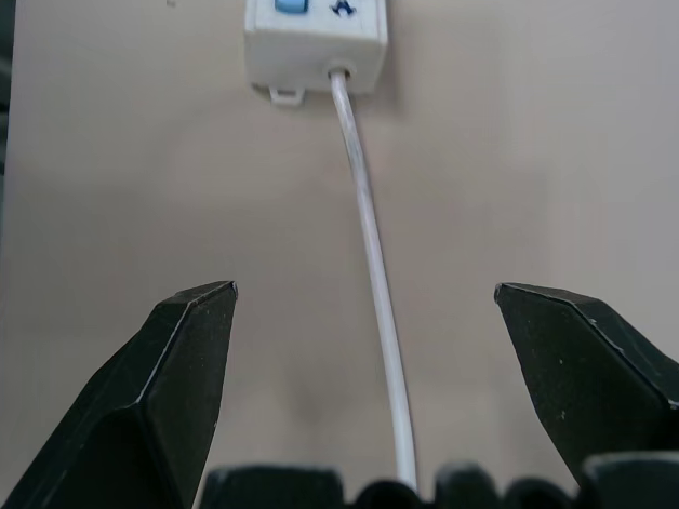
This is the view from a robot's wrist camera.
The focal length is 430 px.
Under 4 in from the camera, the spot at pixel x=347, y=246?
No.

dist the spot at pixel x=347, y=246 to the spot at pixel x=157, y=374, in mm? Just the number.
124

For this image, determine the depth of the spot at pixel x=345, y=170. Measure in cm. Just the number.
19.1

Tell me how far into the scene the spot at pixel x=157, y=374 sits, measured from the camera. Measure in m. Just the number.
0.062

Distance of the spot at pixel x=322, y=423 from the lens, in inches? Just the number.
6.2

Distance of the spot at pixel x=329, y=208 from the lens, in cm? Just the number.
18.4

